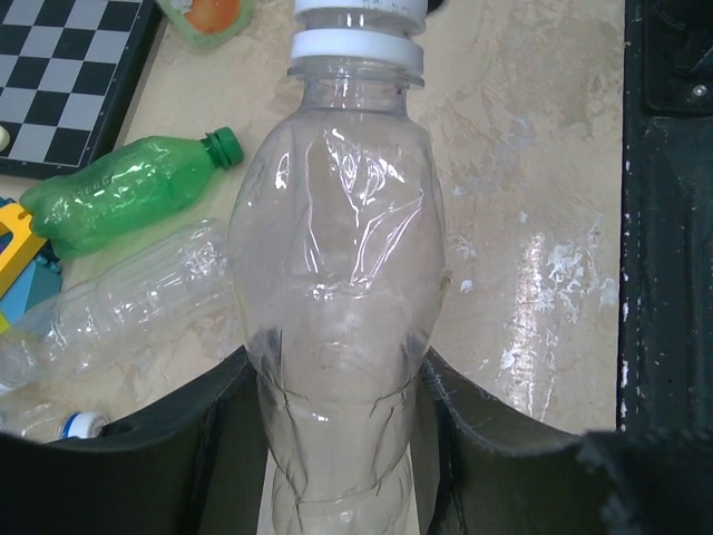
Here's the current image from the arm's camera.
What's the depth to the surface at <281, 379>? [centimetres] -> 9.3 centimetres
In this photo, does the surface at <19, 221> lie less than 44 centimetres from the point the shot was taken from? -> yes
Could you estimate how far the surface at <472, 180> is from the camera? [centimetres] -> 34.5 centimetres
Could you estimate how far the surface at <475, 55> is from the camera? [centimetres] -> 37.7 centimetres
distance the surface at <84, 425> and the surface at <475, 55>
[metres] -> 0.424 metres
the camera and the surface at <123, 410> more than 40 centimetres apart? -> no
